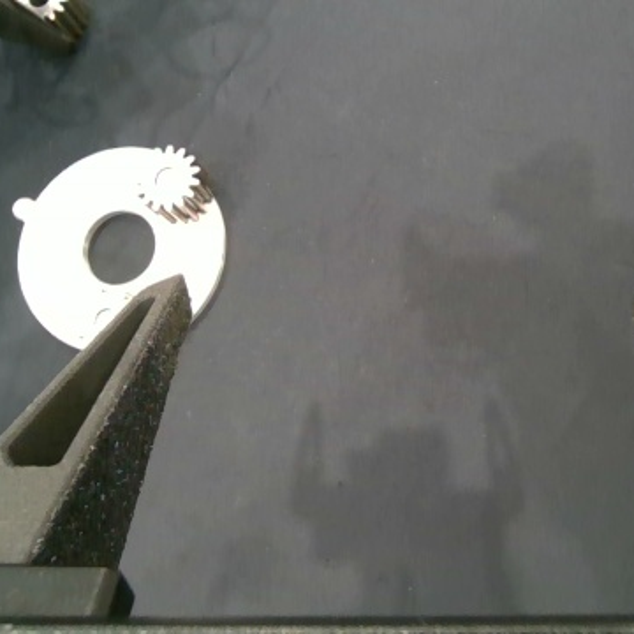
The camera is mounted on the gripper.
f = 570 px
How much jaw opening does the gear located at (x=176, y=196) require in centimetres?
4.2 cm
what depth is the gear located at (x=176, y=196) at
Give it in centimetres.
36.1 cm
